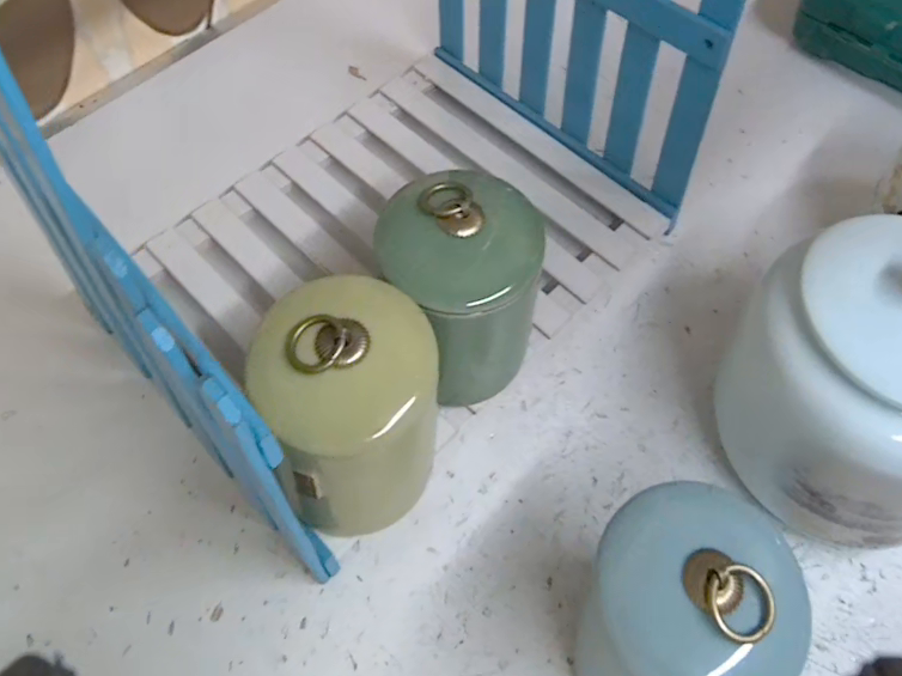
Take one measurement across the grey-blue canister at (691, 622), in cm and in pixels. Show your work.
Actual size ≈ 7.9 cm
Endpoints: (587, 595), (809, 653)
Apparent size = √((809 - 587)² + (653 - 595)²) = 229 px
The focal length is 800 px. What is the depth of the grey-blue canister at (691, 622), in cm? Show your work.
Depth = focal length × actual size / apparent size = 800 × 7.9 / 229 = 27.6 cm
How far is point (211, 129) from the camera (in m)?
0.553
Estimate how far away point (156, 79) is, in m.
0.584
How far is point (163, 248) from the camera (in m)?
0.486
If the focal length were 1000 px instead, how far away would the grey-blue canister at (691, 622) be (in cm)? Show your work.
Depth = focal length × actual size / apparent size = 1000 × 7.9 / 229 = 34.5 cm
